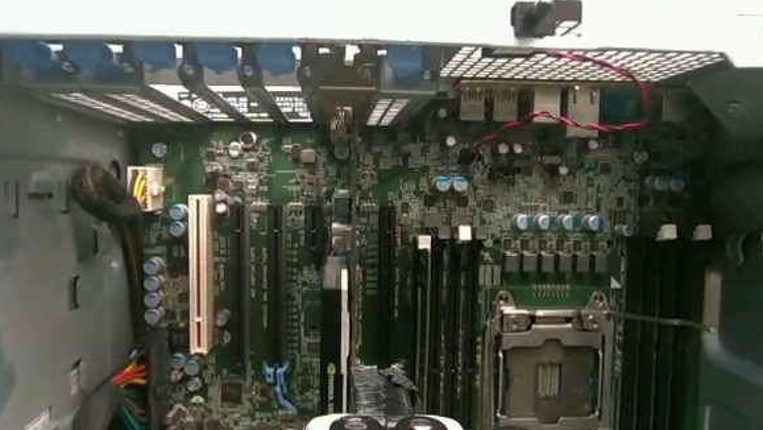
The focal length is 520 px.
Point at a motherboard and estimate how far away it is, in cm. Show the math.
Position in the image: (444, 248)
Opposite edges: (145, 288), (626, 274)
Apparent size = sqrt((626 - 145)**2 + (288 - 274)**2) = 481 px
True size ~ 27.2 cm
Distance = focal length * true size / apparent size = 520 * 27.2 / 481 = 29.4 cm
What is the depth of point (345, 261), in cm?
22.3
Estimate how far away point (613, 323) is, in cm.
29.8
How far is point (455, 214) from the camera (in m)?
0.289
